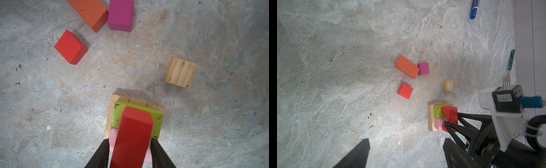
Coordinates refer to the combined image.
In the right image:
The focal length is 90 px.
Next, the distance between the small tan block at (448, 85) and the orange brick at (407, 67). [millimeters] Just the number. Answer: 150
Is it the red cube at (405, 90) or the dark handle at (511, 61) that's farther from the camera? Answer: dark handle
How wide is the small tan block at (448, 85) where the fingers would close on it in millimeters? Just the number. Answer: 34
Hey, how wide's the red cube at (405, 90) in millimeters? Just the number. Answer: 33
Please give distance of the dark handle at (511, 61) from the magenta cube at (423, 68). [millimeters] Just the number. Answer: 535
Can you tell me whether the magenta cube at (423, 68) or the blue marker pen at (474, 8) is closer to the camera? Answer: magenta cube
